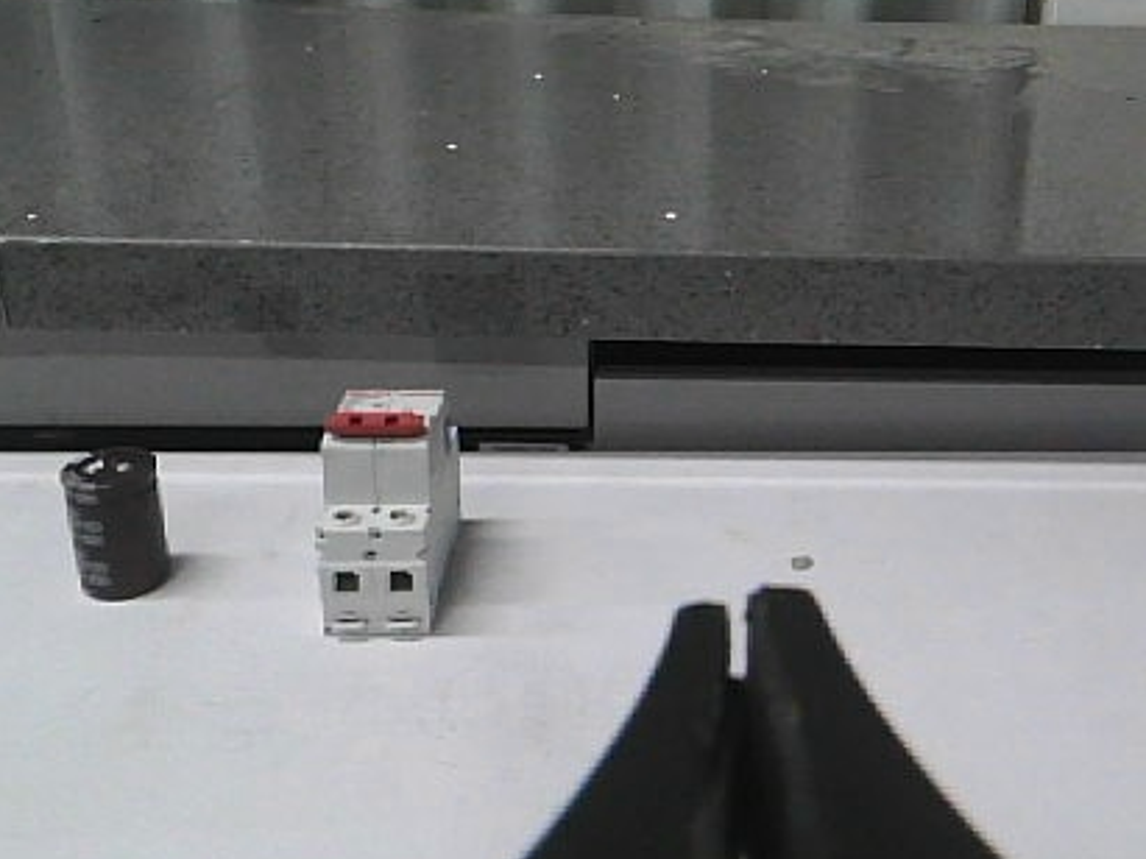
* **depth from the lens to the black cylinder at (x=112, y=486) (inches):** 18
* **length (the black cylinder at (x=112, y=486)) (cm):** 5
